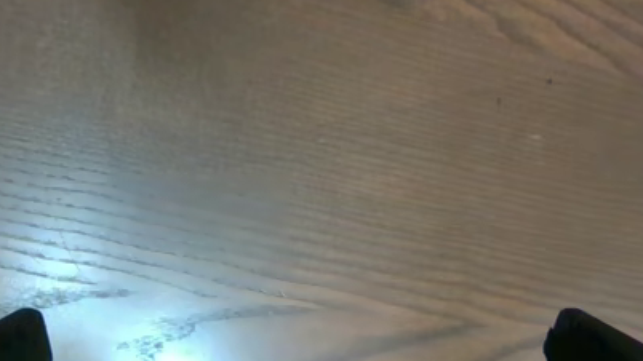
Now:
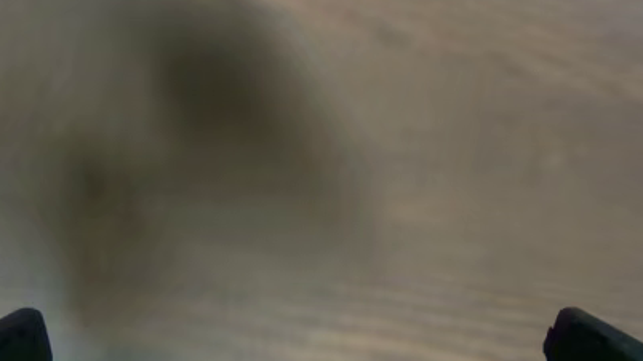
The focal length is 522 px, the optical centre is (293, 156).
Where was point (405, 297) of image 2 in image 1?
[356, 257]
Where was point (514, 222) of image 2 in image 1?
[476, 196]
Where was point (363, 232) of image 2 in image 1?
[328, 198]
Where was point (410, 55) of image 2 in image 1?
[413, 18]
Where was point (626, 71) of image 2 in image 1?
out of view
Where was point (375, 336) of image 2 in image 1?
[322, 286]
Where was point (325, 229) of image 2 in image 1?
[293, 194]
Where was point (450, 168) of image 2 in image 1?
[426, 142]
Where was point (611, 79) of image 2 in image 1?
[629, 52]
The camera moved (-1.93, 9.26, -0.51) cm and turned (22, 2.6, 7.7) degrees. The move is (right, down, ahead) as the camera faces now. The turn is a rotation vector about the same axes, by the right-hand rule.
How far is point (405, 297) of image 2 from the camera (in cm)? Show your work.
Match in image 1: (356, 257)
Lens distortion: small
Without the rotation = (356, 257) rotated by (-22, -2.6, -7.7) degrees = (370, 482)
Disparity in y = 482 - 297 = 185 px
Pixels from centre = 482 - 156 = 326 px
Depth = (focal length * move down - pixels from centre * move ahead) / disparity = (522 * 9.26 - 326 * (-0.51)) / 185 = (4833.72 - (-166.26)) / 185 = 4999.98 / 185 = 27.0 cm
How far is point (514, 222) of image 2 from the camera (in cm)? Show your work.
Match in image 1: (476, 196)
Lens distortion: small
Without the rotation = (476, 196) rotated by (-22, -2.6, -7.7) degrees = (485, 385)
Disparity in y = 385 - 222 = 163 px
Pixels from centre = 385 - 156 = 229 px
Depth = (focal length * move down - pixels from centre * move ahead) / disparity = (522 * 9.26 - 229 * (-0.51)) / 163 = (4833.72 - (-116.79)) / 163 = 4950.51 / 163 = 30.4 cm
